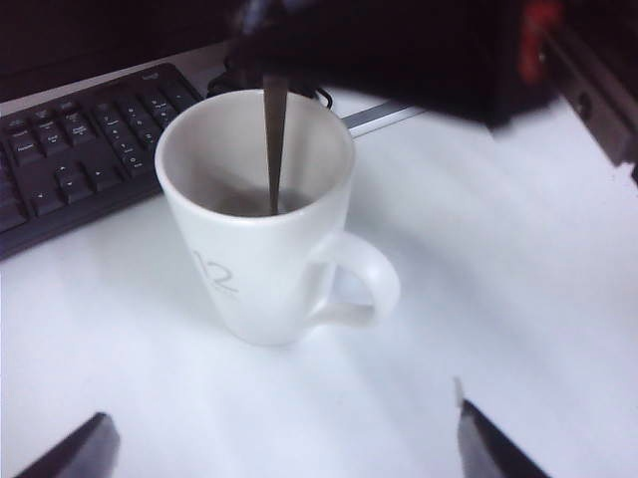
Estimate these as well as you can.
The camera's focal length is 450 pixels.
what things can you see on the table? a mug with a thin utensil in it, a keyboard and a cable
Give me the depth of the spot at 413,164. 36.9 cm
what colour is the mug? the mug is white.
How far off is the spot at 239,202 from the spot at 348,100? 22.7 cm
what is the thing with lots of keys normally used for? it's normally used for typing on a computer.
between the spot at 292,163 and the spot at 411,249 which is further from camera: the spot at 411,249
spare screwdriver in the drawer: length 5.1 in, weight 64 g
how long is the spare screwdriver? 5.1 in
